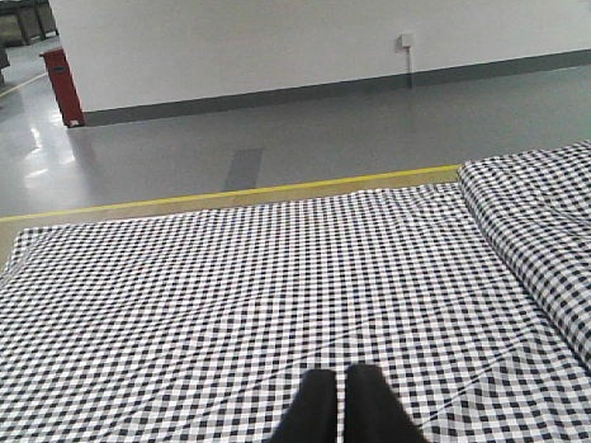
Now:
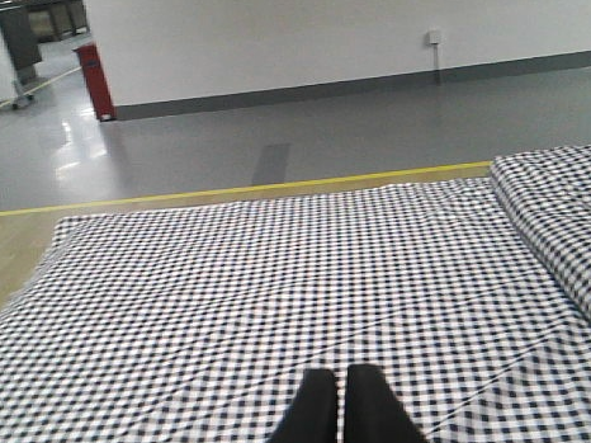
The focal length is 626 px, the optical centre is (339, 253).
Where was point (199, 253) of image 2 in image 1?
[165, 264]
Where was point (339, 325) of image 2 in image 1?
[308, 337]
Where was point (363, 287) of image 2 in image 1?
[332, 297]
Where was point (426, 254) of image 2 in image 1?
[397, 262]
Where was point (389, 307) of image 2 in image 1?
[358, 318]
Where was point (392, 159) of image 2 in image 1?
[365, 163]
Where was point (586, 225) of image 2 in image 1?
[554, 230]
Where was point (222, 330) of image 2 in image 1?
[186, 345]
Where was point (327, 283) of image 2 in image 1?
[296, 294]
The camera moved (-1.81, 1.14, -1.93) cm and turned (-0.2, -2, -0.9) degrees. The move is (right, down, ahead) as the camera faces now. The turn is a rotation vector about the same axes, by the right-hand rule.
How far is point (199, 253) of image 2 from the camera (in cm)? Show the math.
Match in image 1: (165, 264)
Lens distortion: small
Corrected for the turn = (165, 264) rotated by (0.2, 2, 0.9) degrees = (188, 259)
Shift in x = 188 − 199 = -11 px
Pixels from centre = 188 − 339 = -151 px
Depth = (focal length × move right − pixels from centre × move ahead) ÷ shift = (626 × (-1.81) − (-151) × (-1.93)) ÷ (-11) = (-1133.06 − 291.43) ÷ (-11) = -1424.49 ÷ (-11) = 129.5 cm
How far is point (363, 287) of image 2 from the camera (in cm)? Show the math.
Match in image 1: (332, 297)
Lens distortion: small
Corrected for the turn = (332, 297) rotated by (0.2, 2, 0.9) degrees = (353, 295)
Shift in x = 353 − 363 = -10 px
Pixels from centre = 353 − 339 = 14 px
Depth = (focal length × move right − pixels from centre × move ahead) ÷ shift = (626 × (-1.81) − 14 × (-1.93)) ÷ (-10) = (-1133.06 − (-27.02)) ÷ (-10) = -1106.04 ÷ (-10) = 110.6 cm
